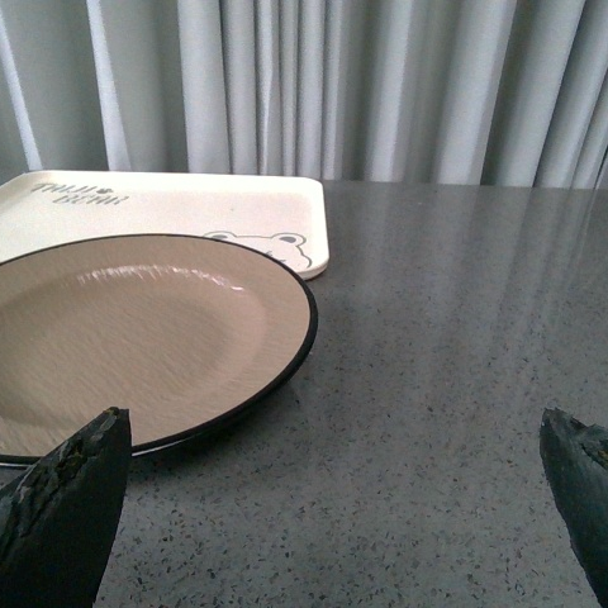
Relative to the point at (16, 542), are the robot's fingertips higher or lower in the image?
higher
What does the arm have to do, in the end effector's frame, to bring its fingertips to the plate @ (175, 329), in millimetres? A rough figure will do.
78 millimeters left / 104 millimeters down / 198 millimeters forward
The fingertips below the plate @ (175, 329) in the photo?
yes
